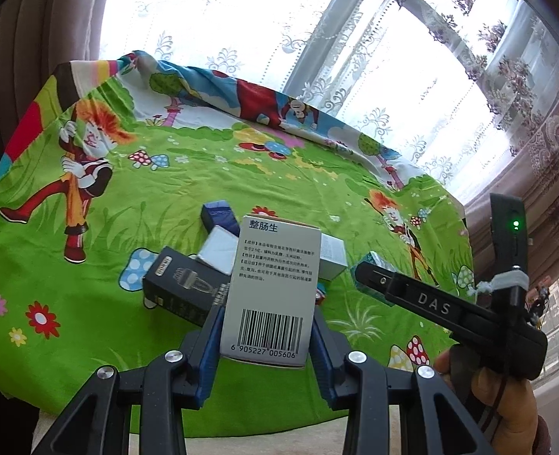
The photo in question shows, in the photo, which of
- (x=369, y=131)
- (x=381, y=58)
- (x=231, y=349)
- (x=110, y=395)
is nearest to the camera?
(x=110, y=395)

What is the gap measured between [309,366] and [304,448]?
87mm

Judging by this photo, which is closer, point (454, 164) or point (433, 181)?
point (433, 181)

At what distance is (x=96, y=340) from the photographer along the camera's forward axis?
14.1 cm

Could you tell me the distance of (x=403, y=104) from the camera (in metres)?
0.615

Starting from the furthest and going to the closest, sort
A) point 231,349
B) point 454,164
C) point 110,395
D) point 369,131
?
point 454,164 > point 369,131 > point 231,349 > point 110,395

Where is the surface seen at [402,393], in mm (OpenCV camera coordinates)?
(44, 55, 59)

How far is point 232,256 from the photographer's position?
20.9cm

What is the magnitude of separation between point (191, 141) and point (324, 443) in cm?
45.1

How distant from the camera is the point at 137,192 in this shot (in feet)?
0.842

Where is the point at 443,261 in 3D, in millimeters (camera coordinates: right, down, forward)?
(376, 67, 450)

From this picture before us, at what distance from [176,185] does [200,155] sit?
0.085m

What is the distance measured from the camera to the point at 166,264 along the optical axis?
17.6 centimetres

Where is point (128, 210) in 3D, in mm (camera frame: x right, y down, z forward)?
(-172, -23, 236)

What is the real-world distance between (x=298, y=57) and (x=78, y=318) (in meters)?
0.739

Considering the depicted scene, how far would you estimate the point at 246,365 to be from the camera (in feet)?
0.619

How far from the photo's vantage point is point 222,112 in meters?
0.484

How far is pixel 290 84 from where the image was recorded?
0.616 m

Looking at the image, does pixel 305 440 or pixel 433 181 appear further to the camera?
pixel 433 181

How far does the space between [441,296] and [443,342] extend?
0.337 meters

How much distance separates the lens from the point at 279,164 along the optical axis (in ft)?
1.401

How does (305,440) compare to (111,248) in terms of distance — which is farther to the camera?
(111,248)

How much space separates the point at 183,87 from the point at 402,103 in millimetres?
629
